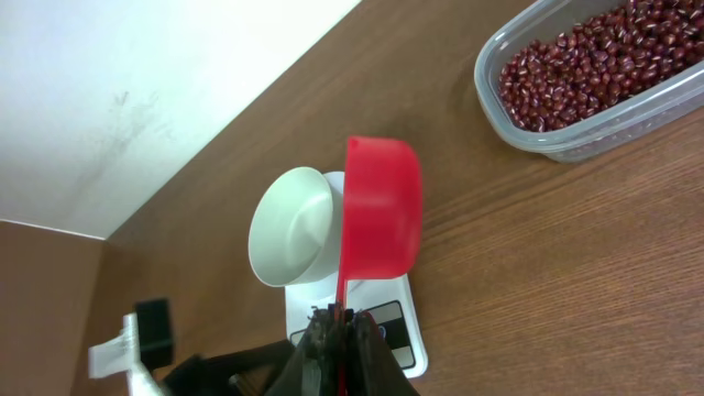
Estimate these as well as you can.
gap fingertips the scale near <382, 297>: 23.9cm
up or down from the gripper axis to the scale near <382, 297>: down
